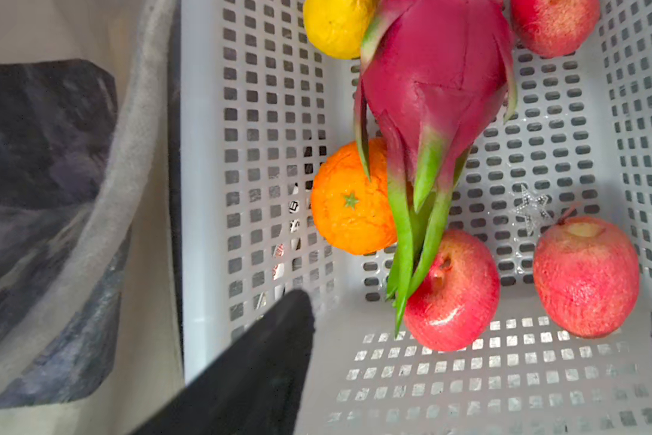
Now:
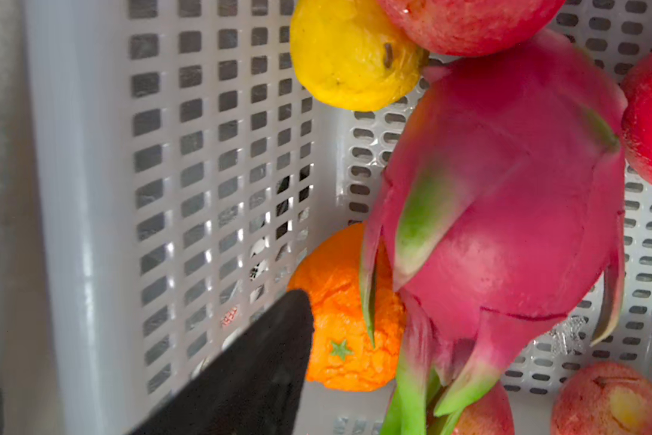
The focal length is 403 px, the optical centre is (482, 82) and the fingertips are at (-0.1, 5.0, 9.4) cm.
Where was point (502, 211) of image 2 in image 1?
[415, 25]
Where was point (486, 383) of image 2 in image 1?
[435, 148]
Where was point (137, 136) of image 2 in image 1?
[225, 79]
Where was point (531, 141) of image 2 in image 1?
out of view
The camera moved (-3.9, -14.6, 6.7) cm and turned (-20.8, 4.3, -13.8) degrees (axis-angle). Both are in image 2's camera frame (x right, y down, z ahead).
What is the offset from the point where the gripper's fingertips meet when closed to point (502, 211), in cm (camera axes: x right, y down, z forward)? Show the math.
In image 1: (415, 25)
Lens distortion: small
Corrected for the turn = (415, 25) rotated by (20.8, -4.3, 13.8) degrees = (409, -163)
Shift in y = -163 - 211 = -374 px
Pixels from centre = -163 - 82 = -245 px
Depth = (focal length * move down - pixels from centre * move ahead) / shift = (403 * (-14.6) - (-245) * 6.7) / (-374) = (-5883.8 - (-1641.5)) / (-374) = -4242.3 / (-374) = 11.3 cm
Right of the camera ≈ 0.6 cm
Down from the camera ≈ 3.4 cm
From the fingertips = (right, down, depth) - fingertips = (0.6, 3.4, 11.3) - (-0.1, 5.0, 9.4) = (0.7, -1.6, 1.9) cm
Would closing now pinch that exact spot? no
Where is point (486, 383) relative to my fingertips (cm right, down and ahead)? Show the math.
In image 1: (435, 148)
Lens distortion: small
Corrected for the turn = (435, 148) rotated by (20.8, -4.3, 13.8) degrees = (406, -16)
Shift in y = -16 - 383 = -399 px
Pixels from centre = -16 - 82 = -98 px
Depth = (focal length * move down - pixels from centre * move ahead) / shift = (403 * (-14.6) - (-98) * 6.7) / (-399) = (-5883.8 - (-656.6)) / (-399) = -5227.2 / (-399) = 13.1 cm
Right of the camera ≈ 0.1 cm
Down from the camera ≈ 9.2 cm
From the fingertips = (right, down, depth) - fingertips = (0.1, 9.2, 13.1) - (-0.1, 5.0, 9.4) = (0.2, 4.2, 3.7) cm
Would closing now pinch that exact spot? no
